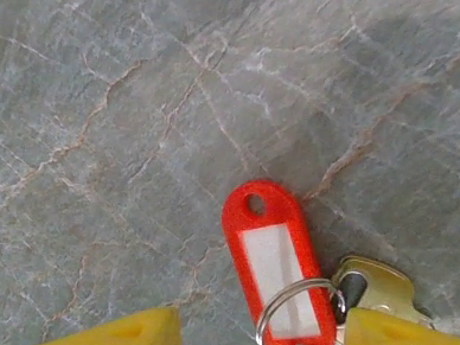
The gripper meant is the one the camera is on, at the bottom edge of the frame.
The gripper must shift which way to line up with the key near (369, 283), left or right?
Right.
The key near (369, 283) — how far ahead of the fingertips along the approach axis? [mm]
Approximately 18 mm.
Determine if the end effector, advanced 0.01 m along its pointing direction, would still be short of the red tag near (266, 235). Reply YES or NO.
YES.
